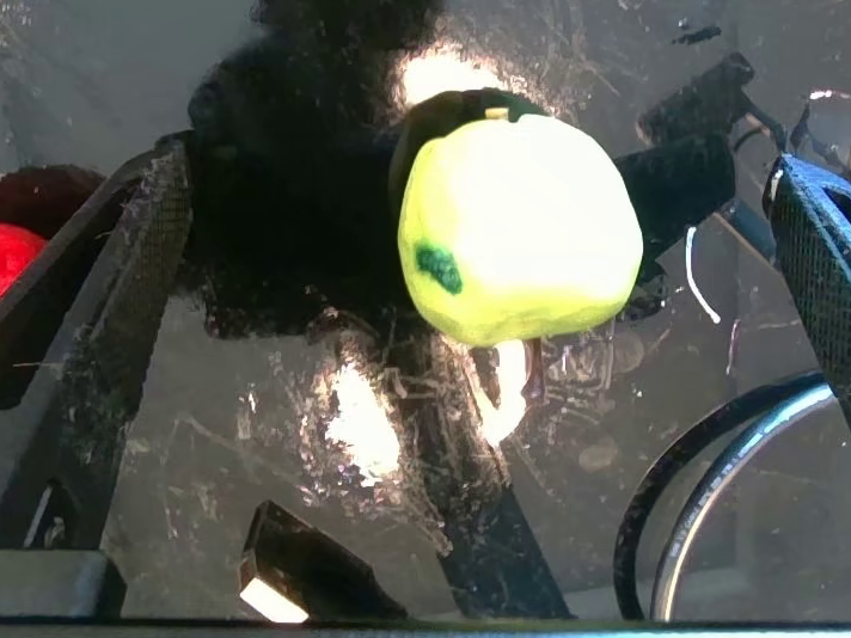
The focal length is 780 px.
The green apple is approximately 3.2 cm in width.
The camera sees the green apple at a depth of 9.8 cm.
